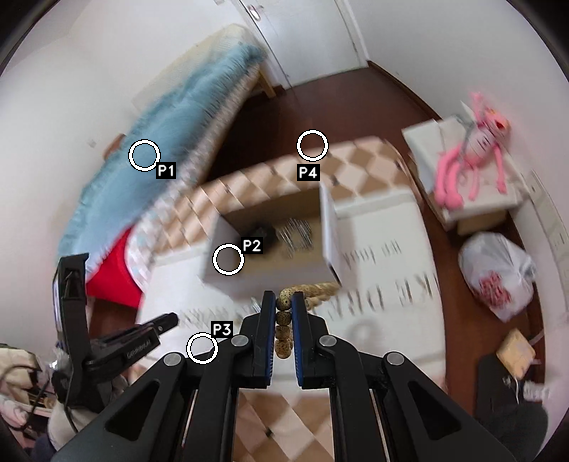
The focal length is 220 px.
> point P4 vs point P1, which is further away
Point P4.
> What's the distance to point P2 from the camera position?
Approx. 0.348 meters.
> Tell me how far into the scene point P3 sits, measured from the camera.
Approx. 0.309 meters.
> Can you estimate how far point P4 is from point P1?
Approx. 0.944 meters.
